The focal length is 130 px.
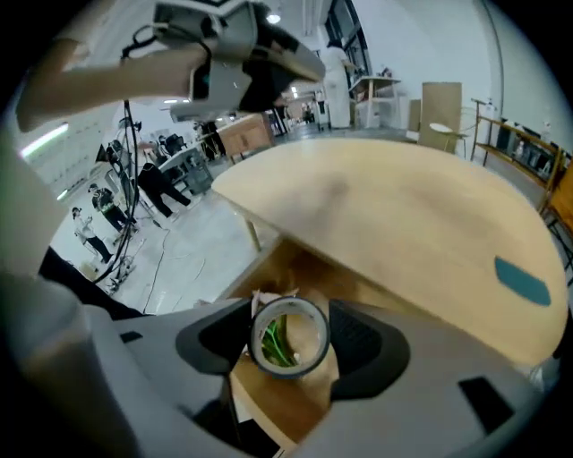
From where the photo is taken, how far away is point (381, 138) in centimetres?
132.6

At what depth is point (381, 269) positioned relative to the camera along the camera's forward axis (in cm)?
9.2

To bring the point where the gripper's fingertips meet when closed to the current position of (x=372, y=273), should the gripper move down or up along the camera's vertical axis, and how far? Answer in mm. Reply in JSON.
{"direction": "up", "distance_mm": 23}

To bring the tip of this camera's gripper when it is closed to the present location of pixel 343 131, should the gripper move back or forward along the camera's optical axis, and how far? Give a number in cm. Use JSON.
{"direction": "forward", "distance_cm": 145.9}

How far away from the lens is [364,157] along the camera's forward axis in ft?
0.86

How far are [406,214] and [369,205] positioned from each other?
0.144 ft

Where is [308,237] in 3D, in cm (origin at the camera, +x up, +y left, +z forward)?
(-0.3, -2.0, 13.9)

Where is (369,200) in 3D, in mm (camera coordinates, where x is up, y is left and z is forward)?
(43, -101, 154)

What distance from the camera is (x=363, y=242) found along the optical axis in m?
0.12

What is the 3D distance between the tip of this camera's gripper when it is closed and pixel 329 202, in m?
0.13

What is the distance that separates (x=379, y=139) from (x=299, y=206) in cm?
198.1

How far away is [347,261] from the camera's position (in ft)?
0.35

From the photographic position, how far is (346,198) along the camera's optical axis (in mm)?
171

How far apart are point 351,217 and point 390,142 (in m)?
0.43

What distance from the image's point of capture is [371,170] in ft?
0.69

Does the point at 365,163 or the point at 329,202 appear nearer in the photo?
the point at 329,202

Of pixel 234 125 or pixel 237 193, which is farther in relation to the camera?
pixel 234 125

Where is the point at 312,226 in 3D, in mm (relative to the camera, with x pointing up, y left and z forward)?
(9, -26, 149)

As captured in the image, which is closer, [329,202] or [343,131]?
[329,202]

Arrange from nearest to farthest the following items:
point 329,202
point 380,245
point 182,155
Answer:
point 380,245
point 329,202
point 182,155

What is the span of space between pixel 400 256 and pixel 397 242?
0.01m

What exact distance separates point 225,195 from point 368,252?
321 mm

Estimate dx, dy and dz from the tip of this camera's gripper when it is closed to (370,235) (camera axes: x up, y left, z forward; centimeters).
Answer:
(5.2, -8.4, 1.2)

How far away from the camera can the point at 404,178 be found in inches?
6.77

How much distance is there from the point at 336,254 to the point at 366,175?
171mm

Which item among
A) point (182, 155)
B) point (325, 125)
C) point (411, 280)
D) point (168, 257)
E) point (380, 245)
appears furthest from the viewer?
point (325, 125)

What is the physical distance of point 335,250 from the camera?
0.12 metres
